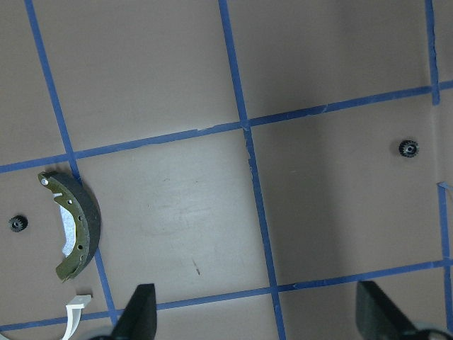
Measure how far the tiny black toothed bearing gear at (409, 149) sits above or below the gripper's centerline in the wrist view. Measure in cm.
Up by 5.6 centimetres.
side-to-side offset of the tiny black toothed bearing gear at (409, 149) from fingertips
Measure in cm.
Right by 21.9 centimetres.
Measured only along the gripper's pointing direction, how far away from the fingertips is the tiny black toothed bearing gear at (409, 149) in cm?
27.2 centimetres.
